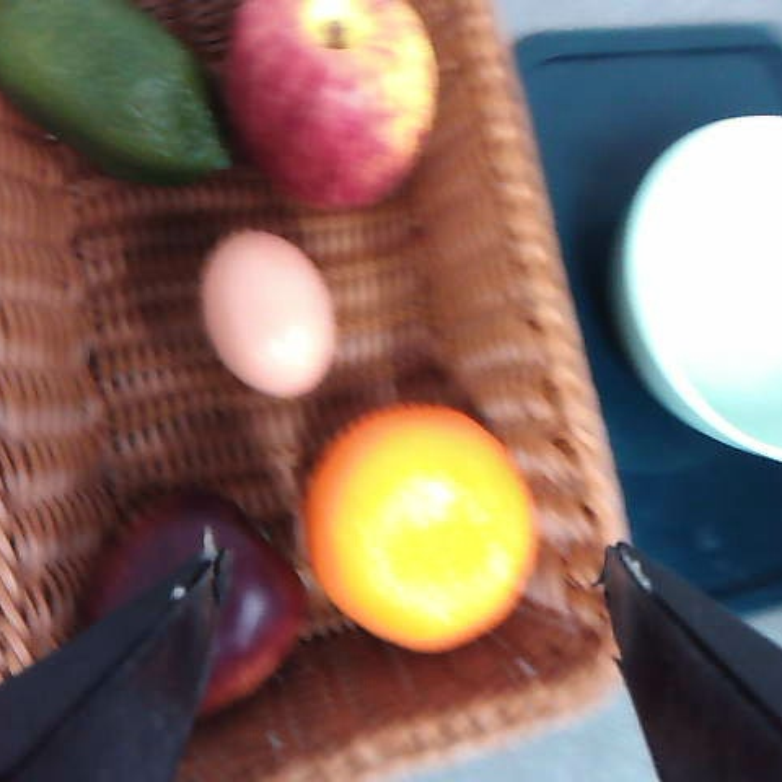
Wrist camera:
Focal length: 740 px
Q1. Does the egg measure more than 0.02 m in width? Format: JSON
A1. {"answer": true}

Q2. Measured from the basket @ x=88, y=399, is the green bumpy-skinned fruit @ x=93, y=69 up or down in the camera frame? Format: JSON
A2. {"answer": "up"}

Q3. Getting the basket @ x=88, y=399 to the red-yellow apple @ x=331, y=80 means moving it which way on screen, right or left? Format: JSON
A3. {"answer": "right"}

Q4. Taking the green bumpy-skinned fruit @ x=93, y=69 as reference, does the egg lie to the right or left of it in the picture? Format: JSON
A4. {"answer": "right"}

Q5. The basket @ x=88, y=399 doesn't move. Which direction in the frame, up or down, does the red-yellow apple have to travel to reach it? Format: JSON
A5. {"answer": "down"}

